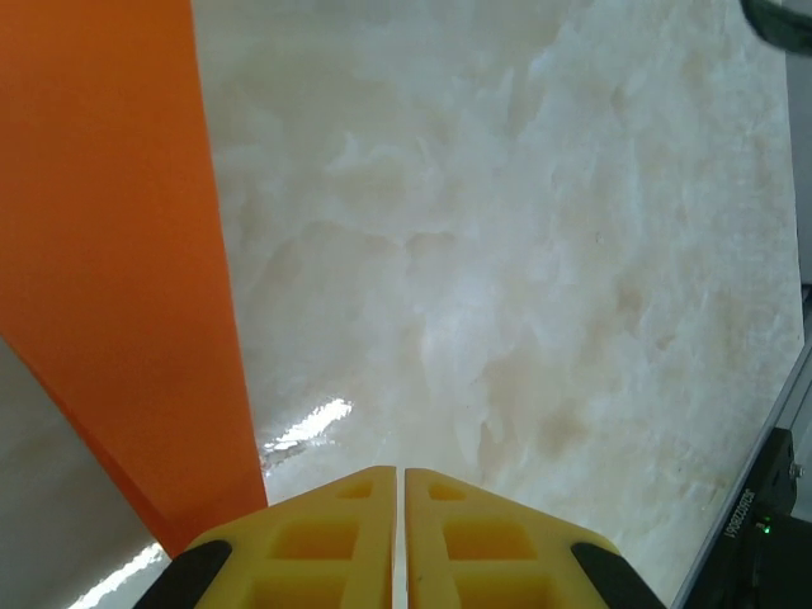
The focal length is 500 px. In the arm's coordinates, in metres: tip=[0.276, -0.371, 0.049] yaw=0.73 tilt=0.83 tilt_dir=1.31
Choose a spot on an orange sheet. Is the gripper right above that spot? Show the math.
Orange sheet: at (117, 314)
Where the gripper would land: (308, 448)
Error right in the image ~ -0.041 m
Error up in the image ~ 0.032 m
Image right, in the arm's axes = (cos(yaw), sin(yaw)) = (cos(0.73), sin(0.73)) = (0.745, 0.667)
Image up, in the arm's axes = (-sin(yaw), cos(yaw)) = (-0.667, 0.745)
Move = error right * image right + error up * image up = -0.041 * (0.745, 0.667) + 0.032 * (-0.667, 0.745) = (-0.052, -0.004) m
Target = tip + move = (0.276, -0.371) + (-0.052, -0.004) = (0.224, -0.375) m
Distance to move = sqrt((-0.052)**2 + (-0.004)**2) = 0.052 m
Lined up (within 0.02 m)? 0.052 >= 0.02, so no
